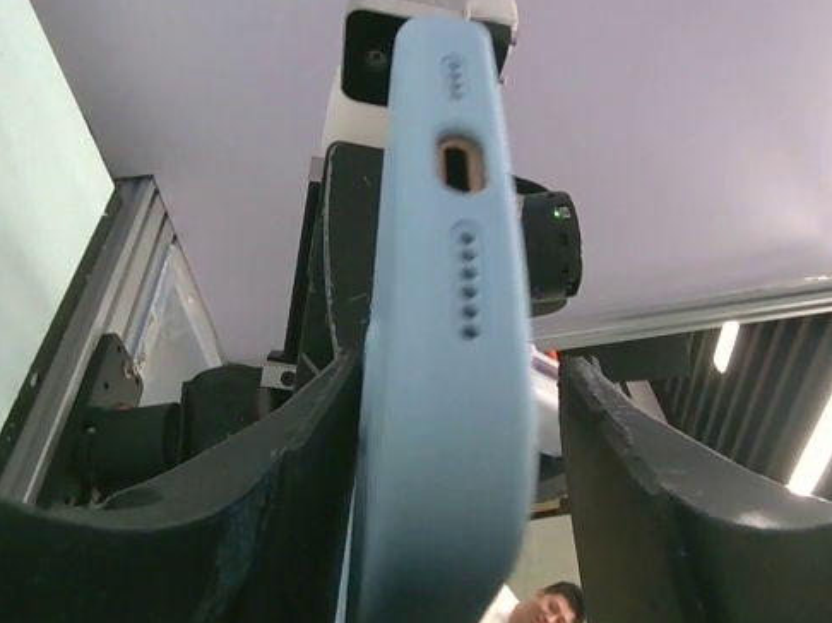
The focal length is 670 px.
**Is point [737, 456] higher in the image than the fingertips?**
no

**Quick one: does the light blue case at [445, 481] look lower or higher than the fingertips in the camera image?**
lower

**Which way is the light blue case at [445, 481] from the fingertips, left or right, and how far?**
0.1 centimetres left

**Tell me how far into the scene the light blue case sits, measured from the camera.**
around 7.8 centimetres

